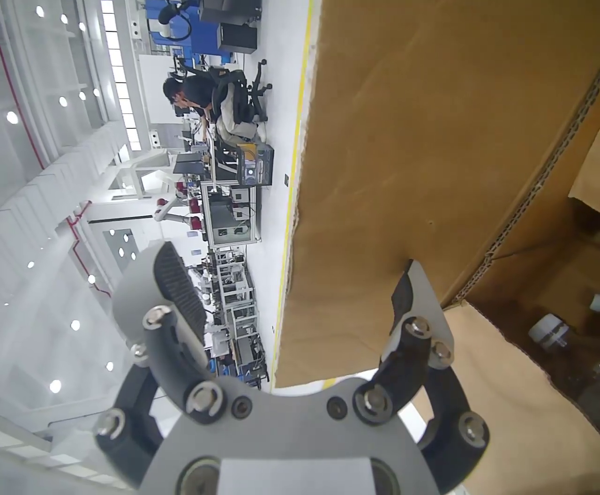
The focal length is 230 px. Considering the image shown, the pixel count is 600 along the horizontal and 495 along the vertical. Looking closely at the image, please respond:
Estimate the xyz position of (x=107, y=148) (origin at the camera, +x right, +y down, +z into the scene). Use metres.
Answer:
(-4.330, -2.356, 4.999)

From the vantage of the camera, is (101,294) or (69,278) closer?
(69,278)

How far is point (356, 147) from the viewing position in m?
0.079

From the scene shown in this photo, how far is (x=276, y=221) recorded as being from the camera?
287.1 cm

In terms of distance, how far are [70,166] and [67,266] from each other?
217.8 cm

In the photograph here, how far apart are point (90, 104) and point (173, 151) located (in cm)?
209.6

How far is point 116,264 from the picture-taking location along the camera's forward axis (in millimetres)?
6171

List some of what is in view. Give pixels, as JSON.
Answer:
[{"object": "white-capped container", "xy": [546, 329]}]

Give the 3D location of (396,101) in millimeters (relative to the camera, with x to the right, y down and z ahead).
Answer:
(35, -50, 73)

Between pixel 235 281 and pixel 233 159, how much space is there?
3059mm

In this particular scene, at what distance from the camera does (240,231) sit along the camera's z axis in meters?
3.646

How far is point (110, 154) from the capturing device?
510.8 cm

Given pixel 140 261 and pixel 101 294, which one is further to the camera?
pixel 101 294

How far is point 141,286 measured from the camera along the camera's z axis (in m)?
0.088

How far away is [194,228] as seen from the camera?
3.567 metres

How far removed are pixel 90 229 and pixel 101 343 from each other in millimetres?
2830

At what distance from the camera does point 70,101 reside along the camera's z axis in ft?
14.221

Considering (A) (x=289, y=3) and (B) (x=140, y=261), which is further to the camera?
(A) (x=289, y=3)
